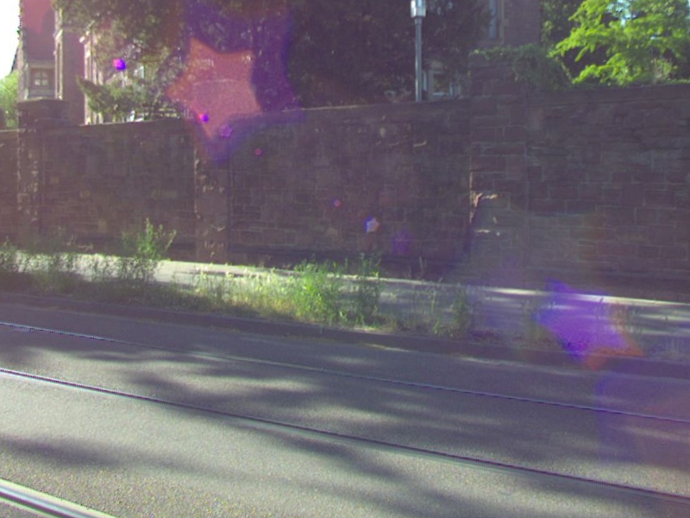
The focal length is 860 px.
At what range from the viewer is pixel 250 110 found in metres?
13.4

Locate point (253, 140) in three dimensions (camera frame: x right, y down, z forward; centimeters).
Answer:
(-138, -173, 1278)

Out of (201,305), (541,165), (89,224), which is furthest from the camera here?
(89,224)

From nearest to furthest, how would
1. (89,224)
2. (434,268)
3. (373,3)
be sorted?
(434,268) < (89,224) < (373,3)

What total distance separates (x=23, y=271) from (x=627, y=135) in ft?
25.6

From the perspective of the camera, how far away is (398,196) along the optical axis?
11.5m

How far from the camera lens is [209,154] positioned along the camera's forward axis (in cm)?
1321

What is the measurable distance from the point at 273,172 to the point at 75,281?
3382 mm

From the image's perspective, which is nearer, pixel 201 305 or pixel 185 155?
pixel 201 305

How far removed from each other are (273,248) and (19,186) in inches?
248

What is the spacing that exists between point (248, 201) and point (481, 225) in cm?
390

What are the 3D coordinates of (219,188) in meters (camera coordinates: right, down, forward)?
(-1.95, -1.05, 13.14)

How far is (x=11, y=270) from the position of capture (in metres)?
11.0

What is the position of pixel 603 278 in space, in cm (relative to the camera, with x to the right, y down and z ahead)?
(288, 19, 995)

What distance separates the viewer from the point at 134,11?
20.2 meters

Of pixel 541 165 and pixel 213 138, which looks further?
pixel 213 138

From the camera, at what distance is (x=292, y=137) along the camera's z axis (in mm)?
12394

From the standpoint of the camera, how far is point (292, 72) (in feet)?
59.9

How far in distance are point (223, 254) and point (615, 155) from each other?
19.8 ft

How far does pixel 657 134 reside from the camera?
31.3 ft

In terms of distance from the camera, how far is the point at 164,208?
1393 cm

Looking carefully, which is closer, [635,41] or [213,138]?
[213,138]

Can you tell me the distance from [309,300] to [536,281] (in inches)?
119
